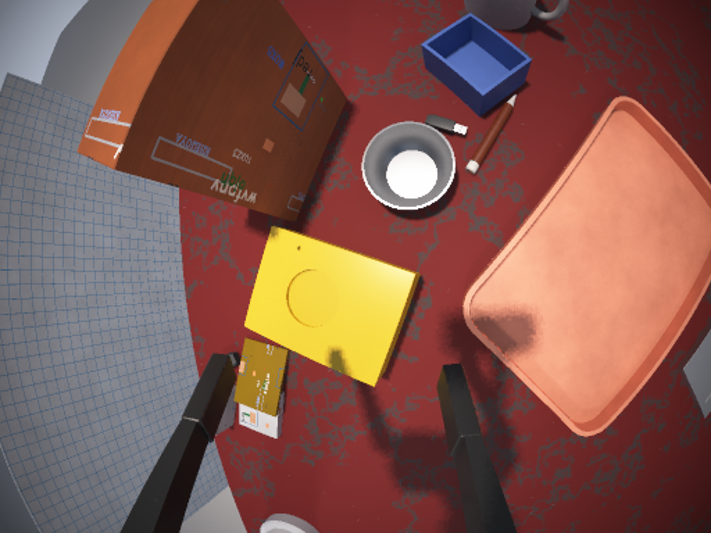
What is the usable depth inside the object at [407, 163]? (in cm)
3.0
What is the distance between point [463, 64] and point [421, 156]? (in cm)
11.6
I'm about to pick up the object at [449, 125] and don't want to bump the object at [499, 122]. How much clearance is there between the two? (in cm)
1.6
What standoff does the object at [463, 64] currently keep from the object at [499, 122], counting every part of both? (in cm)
0.5
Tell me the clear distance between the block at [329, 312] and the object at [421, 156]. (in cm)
4.6
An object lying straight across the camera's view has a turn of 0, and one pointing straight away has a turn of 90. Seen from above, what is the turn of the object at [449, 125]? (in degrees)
22
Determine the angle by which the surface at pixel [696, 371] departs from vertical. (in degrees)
90
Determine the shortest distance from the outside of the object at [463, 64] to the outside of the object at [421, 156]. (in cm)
5.0
